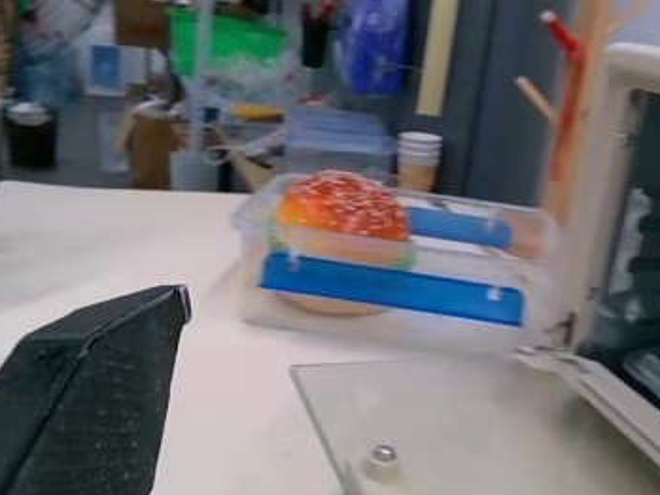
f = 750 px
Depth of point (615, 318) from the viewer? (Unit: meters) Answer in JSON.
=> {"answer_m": 0.376}
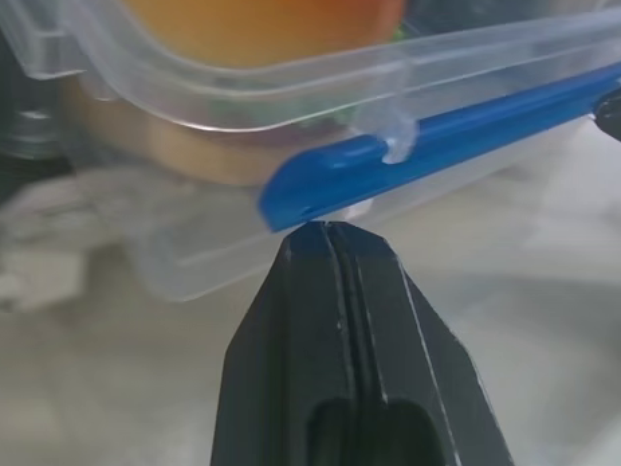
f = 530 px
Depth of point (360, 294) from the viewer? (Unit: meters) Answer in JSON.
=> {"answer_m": 0.071}
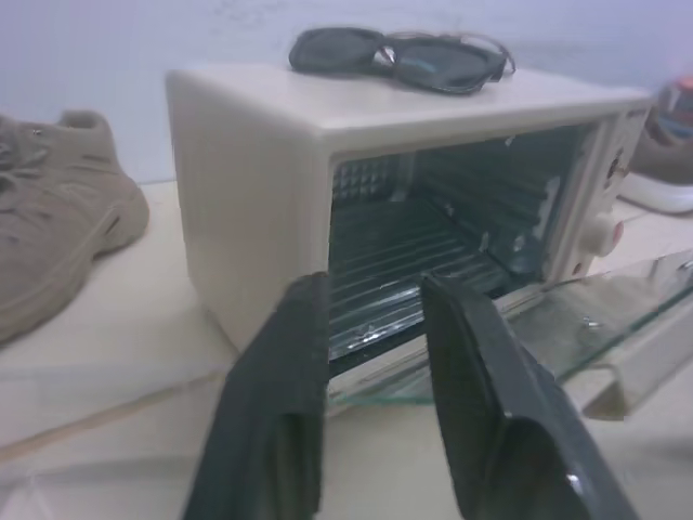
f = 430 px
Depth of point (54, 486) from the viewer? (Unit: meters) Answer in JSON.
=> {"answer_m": 0.220}
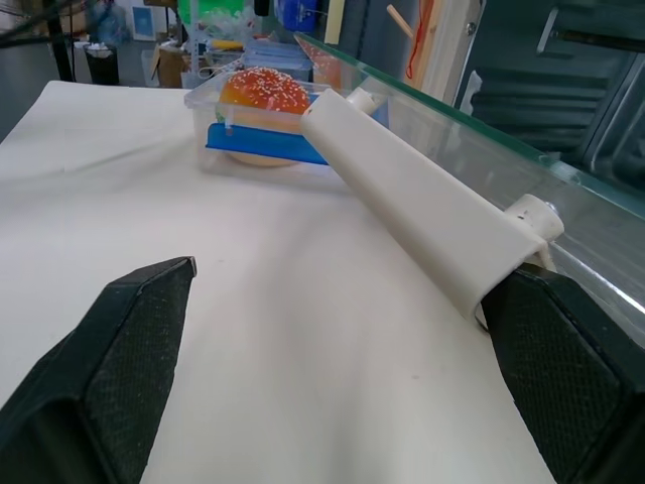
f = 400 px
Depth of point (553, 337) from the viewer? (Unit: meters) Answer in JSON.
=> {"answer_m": 0.069}
